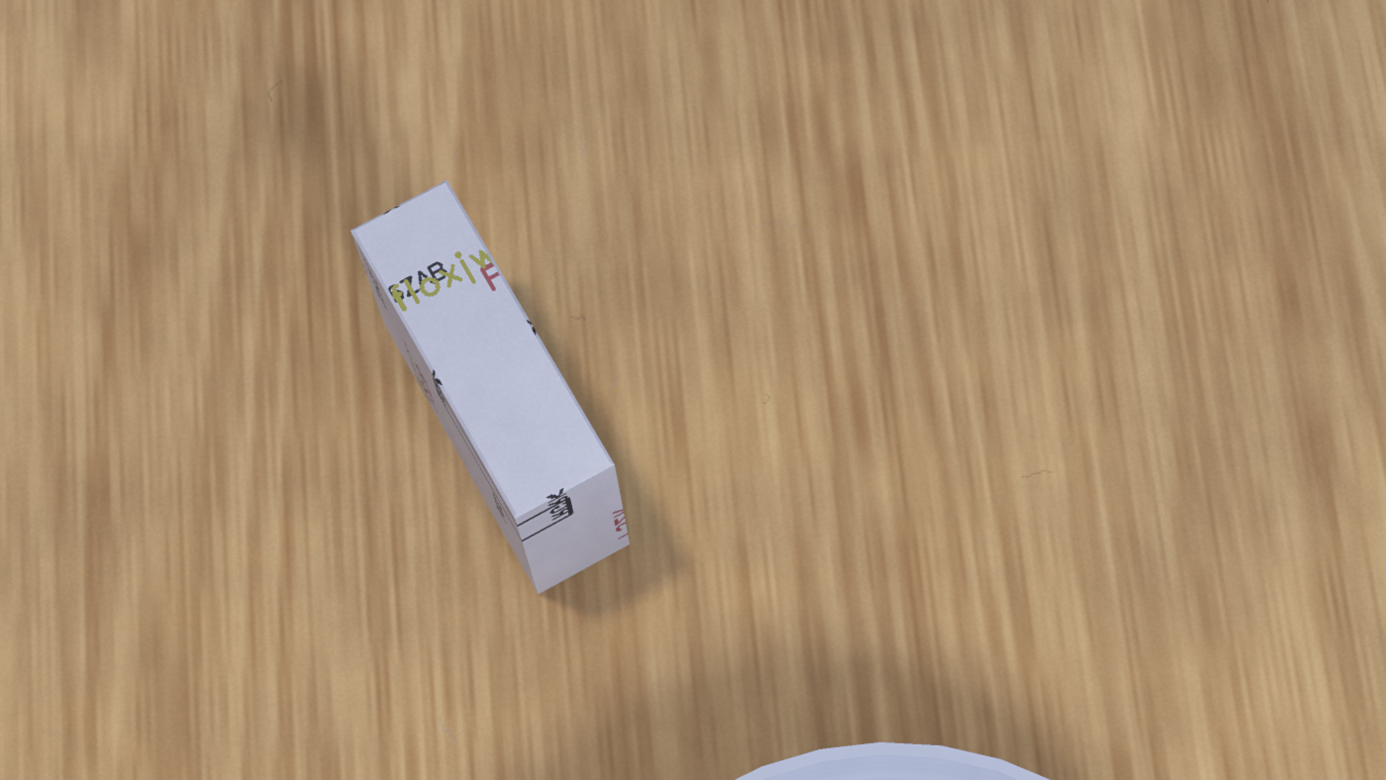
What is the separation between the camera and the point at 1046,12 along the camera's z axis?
83.3 cm

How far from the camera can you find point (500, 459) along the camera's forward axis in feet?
2.369

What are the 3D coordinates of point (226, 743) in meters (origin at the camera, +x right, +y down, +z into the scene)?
(-0.121, 0.092, 0.768)

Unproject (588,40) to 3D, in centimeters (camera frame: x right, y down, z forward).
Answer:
(-2.9, -9.8, 83.5)

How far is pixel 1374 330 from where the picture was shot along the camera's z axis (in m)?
0.796

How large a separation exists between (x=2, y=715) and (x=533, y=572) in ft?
0.474

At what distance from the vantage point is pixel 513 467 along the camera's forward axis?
721mm

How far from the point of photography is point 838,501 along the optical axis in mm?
785

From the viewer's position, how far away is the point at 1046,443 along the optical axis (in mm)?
789

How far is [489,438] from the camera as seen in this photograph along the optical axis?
0.724 meters

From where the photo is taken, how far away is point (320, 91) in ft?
2.731

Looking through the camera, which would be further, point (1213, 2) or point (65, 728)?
point (1213, 2)

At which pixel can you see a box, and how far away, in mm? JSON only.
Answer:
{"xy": [493, 386], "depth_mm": 729}

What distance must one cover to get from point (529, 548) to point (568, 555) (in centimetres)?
2.3

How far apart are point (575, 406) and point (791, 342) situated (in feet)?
0.311

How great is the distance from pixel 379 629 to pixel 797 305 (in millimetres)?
142

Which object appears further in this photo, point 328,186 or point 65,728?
point 328,186

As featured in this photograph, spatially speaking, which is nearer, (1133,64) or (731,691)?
(731,691)
